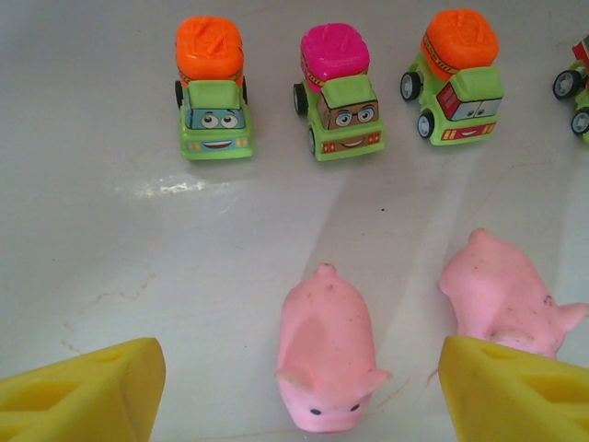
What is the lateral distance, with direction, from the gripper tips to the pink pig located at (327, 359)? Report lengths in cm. 0.7 cm right
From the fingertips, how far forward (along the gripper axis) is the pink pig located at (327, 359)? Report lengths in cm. approx. 0.6 cm
